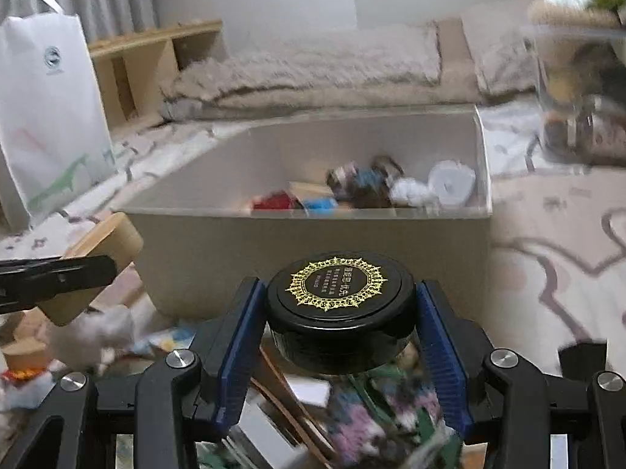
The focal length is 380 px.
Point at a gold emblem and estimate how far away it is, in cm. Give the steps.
Position in the image: (340, 282)
Endpoints: (288, 289), (383, 277)
Apparent size = sqrt((383 - 288)^2 + (289 - 277)^2) = 96 px
True size ≈ 3.0 cm
Distance = focal length * true size / apparent size = 380 * 3.0 / 96 = 11.9 cm
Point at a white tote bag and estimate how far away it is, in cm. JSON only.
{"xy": [35, 87], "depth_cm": 47.7}
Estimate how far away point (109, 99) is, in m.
1.13
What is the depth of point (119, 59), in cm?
114.0
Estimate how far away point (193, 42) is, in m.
1.40
